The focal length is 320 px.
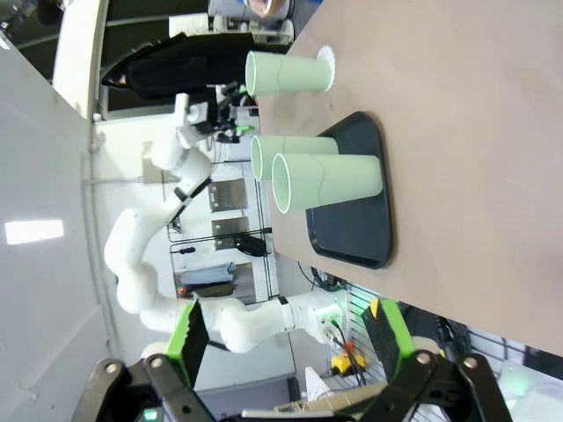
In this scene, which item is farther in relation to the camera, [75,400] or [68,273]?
[68,273]

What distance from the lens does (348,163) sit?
0.46 metres

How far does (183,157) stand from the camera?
2.634 ft

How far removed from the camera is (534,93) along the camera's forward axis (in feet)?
0.70

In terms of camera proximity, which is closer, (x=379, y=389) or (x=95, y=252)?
(x=379, y=389)

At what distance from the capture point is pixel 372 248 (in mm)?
531

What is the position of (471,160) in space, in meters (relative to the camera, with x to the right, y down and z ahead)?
(0.210, -0.066, 0.309)

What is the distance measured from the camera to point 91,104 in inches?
141.12

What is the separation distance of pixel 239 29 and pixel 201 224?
2.54 meters

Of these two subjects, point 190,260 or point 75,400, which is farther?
point 190,260

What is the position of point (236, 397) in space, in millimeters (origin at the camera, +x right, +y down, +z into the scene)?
(-735, 2816, 4483)

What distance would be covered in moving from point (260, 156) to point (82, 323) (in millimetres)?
3353

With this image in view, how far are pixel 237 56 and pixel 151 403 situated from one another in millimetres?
2465

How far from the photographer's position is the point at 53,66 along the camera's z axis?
3155mm

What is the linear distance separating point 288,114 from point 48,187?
2846 millimetres

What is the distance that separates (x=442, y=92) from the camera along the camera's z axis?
1.081ft

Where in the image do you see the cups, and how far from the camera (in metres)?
(325,180), 0.437 metres

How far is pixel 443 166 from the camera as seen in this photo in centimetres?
35.4
